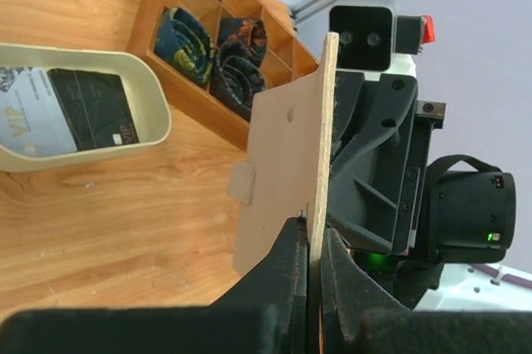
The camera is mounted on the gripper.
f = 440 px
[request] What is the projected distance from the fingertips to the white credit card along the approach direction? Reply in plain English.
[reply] Depth-wise, along the approach, the white credit card lies in front of the fingers by 0.215 metres.
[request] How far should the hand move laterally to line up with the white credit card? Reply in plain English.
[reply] The side offset from the fingertips to the white credit card works out to 0.271 metres left.
